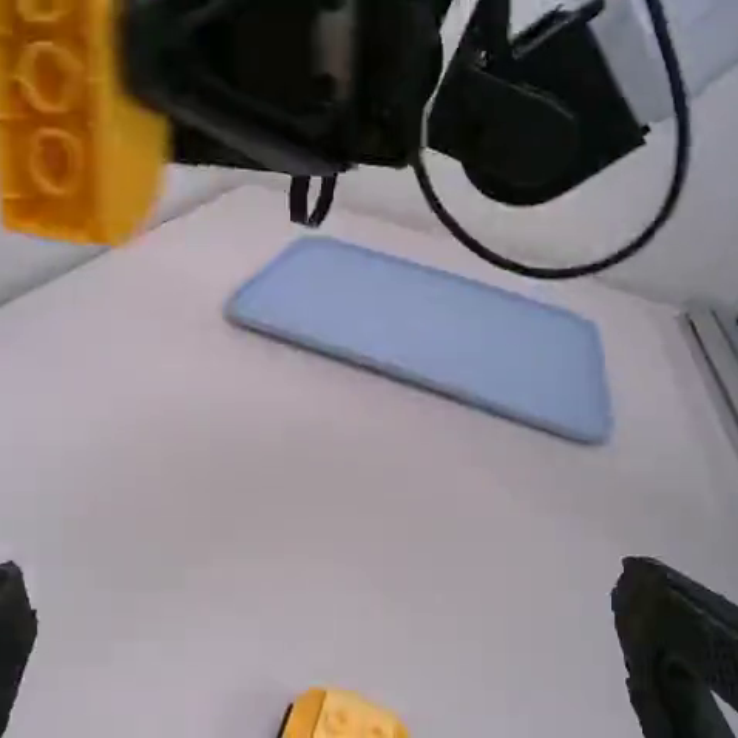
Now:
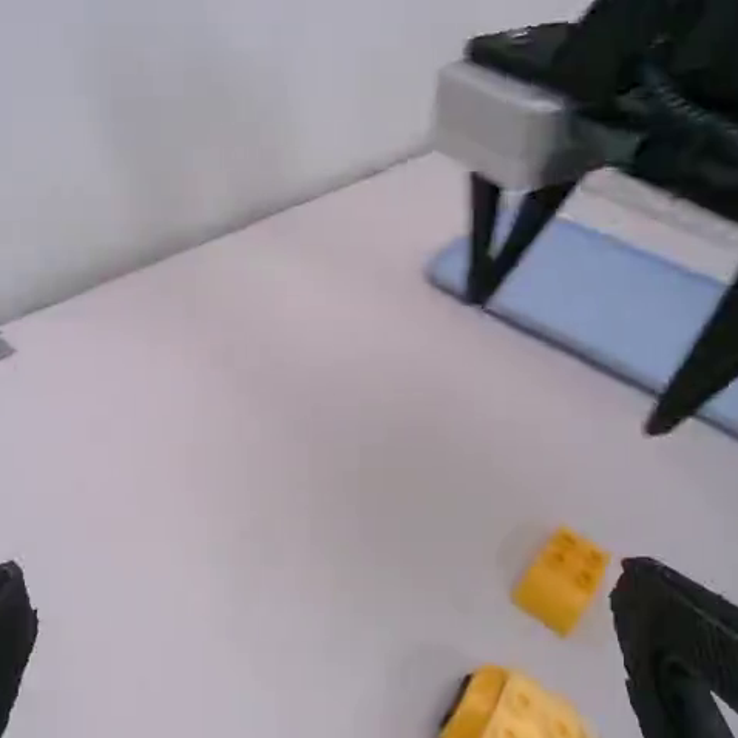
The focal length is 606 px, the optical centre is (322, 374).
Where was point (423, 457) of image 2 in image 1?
[238, 497]
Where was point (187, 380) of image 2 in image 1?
out of view
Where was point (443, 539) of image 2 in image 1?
[263, 575]
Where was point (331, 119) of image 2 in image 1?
hidden
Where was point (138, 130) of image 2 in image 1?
out of view
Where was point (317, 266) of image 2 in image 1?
[116, 321]
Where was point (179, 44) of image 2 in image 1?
out of view
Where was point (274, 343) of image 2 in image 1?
[73, 408]
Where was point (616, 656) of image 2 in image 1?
[432, 648]
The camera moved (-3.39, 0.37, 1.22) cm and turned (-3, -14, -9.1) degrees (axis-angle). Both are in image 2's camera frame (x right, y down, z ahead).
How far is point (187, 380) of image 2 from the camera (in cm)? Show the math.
Match in image 1: out of view, so can't triangulate
Estimated depth ≈ 40.9 cm
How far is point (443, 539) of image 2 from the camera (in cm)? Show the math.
Match in image 1: (263, 575)
Lens distortion: small
Without the rotation = (263, 575) rotated by (3, 14, 9.1) degrees = (383, 540)
Parallax in x = 383 - 443 = -60 px
Pixels from centre = 383 - 322 = 61 px
Depth = (focal length · move right - pixels from centre · move ahead) / parallax = (606 · (-3.39) - 61 · 1.22) / (-60) = (-2054.34 - 74.42) / (-60) = -2128.76 / (-60) = 35.5 cm
